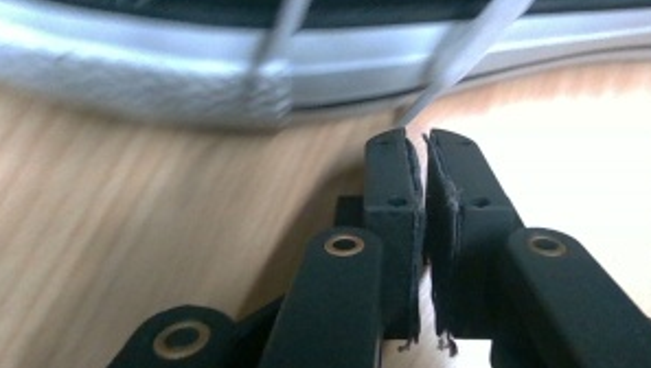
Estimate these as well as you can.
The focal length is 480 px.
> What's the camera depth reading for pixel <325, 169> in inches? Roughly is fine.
4 inches
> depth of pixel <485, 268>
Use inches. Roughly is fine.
3 inches
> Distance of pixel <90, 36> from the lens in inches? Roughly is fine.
3 inches
